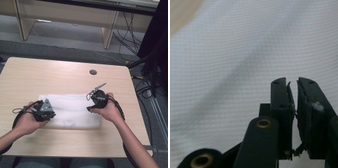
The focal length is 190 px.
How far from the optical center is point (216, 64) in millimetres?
193

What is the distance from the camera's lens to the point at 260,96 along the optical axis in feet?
0.554

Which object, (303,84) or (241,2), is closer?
(303,84)

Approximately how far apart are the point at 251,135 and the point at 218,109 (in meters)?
0.111

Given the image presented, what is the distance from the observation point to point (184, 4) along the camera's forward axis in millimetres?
237

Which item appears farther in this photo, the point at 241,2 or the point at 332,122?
the point at 241,2

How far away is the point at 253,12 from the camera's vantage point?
212mm

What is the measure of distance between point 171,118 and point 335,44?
0.168m

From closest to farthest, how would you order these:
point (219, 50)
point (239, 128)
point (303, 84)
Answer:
point (303, 84) < point (239, 128) < point (219, 50)

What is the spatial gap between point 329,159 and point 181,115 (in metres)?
0.143

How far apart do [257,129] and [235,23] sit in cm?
16.7

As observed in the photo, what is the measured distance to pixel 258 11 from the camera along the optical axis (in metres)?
0.211

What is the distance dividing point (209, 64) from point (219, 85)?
0.028 metres

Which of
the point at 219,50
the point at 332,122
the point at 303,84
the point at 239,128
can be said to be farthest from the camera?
the point at 219,50

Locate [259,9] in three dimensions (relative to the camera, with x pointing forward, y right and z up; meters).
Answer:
(0.212, 0.007, 0.086)

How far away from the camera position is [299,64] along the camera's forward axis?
0.173 metres

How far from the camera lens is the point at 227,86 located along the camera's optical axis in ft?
0.590

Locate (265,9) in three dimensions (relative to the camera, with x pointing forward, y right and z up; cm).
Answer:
(21.0, 1.3, 8.5)

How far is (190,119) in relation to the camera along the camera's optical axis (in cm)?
17.5

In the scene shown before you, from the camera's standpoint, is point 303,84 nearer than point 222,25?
Yes

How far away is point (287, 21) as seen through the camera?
19.7 centimetres

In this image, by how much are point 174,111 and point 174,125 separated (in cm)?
1.3

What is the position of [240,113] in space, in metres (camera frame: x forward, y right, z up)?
(0.166, -0.011, -0.025)
